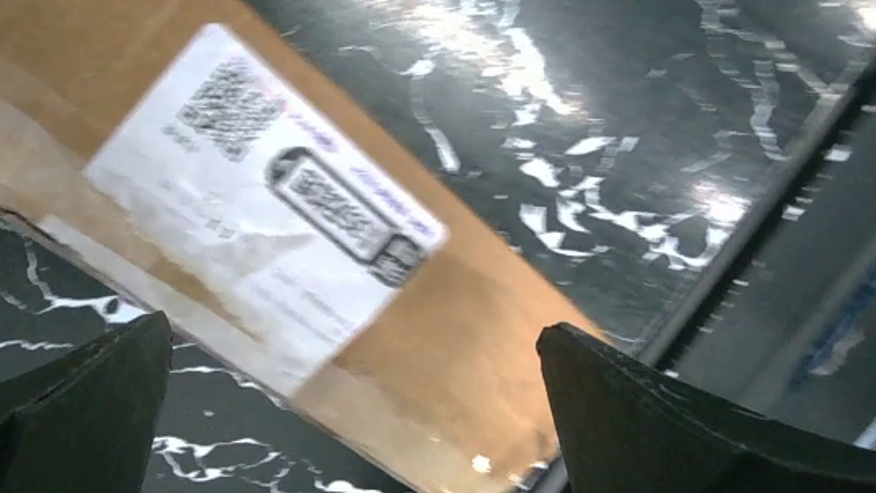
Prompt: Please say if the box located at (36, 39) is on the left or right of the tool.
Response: left

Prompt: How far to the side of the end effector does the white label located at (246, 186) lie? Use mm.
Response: 26 to the left

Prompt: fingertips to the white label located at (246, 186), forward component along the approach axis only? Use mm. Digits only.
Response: 25

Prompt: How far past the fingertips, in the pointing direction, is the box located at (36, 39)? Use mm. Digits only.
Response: 34

